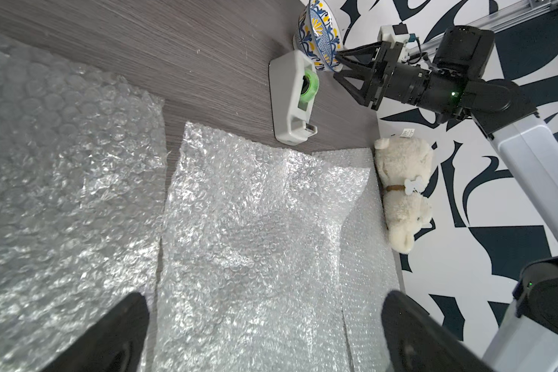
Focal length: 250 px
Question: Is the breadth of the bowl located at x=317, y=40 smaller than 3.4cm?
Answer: No.

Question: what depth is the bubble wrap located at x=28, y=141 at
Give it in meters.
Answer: 0.150m.

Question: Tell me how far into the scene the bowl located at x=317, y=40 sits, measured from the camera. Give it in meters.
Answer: 0.403m.

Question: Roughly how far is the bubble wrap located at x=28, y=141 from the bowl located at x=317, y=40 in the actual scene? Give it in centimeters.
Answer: 38.3cm.

